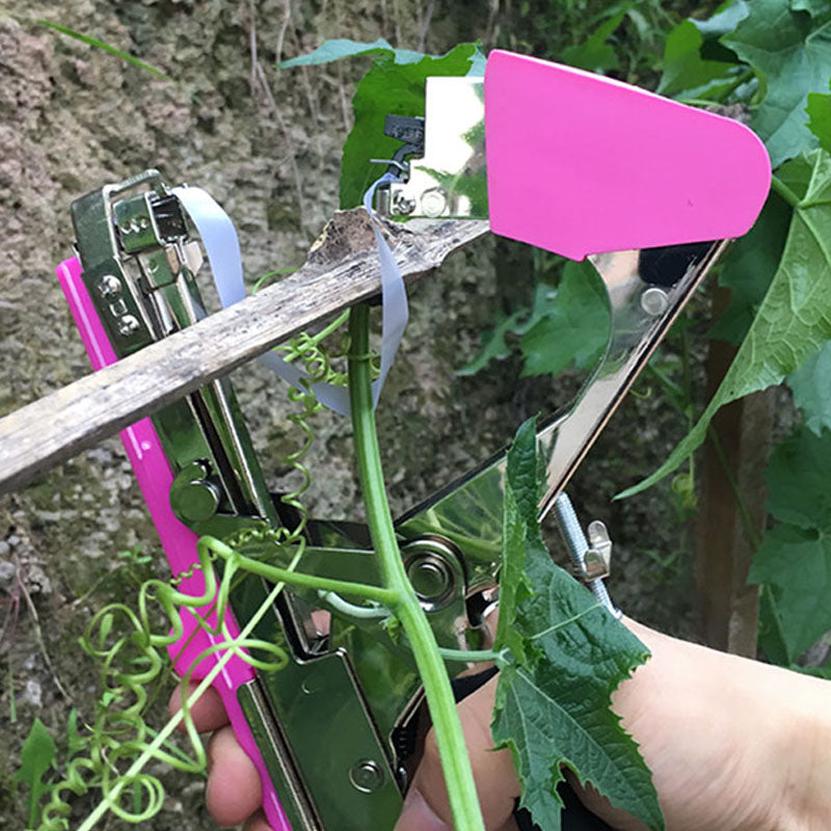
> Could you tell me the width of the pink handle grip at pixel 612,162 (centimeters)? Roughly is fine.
approx. 5 centimeters
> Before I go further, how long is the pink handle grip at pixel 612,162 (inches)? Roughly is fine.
approx. 3 inches
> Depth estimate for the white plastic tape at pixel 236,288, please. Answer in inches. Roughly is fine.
approx. 15 inches
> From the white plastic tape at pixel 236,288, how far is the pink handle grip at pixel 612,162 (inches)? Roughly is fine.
approx. 4 inches
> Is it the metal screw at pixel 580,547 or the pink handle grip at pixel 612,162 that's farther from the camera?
the metal screw
